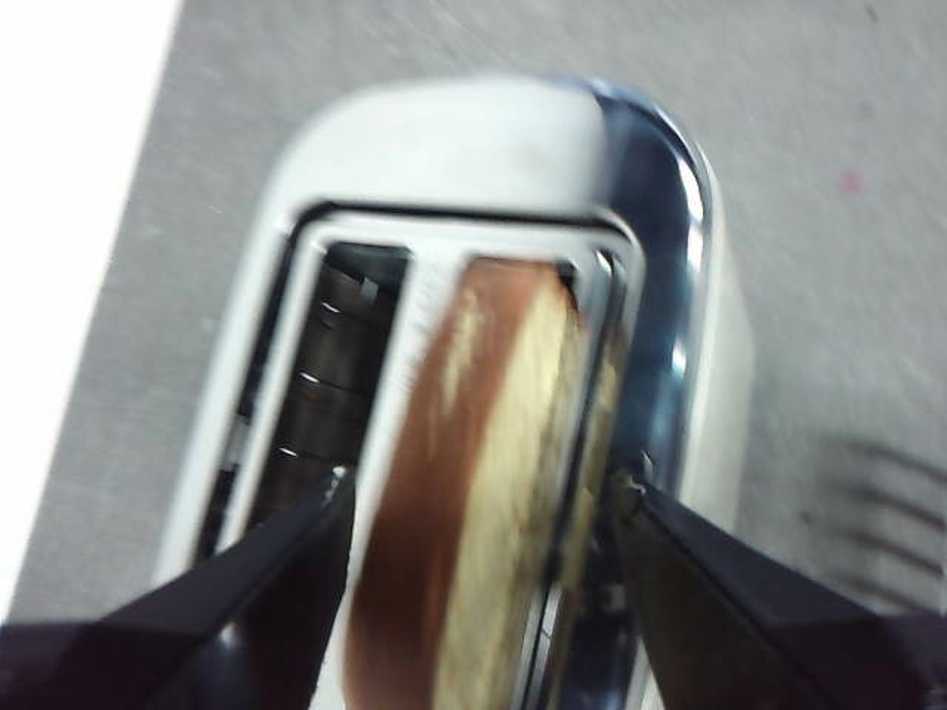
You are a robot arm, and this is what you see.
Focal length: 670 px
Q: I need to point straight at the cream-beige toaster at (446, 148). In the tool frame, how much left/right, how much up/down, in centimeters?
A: left: 1.2 centimeters, then up: 5.9 centimeters
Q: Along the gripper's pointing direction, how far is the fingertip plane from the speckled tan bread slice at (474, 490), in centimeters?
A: 3.3 centimeters
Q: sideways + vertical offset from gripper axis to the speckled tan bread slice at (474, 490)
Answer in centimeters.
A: left: 0.3 centimeters, then down: 2.0 centimeters
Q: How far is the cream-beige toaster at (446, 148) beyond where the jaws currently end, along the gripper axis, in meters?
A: 0.103 meters
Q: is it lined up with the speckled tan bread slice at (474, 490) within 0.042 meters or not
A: yep
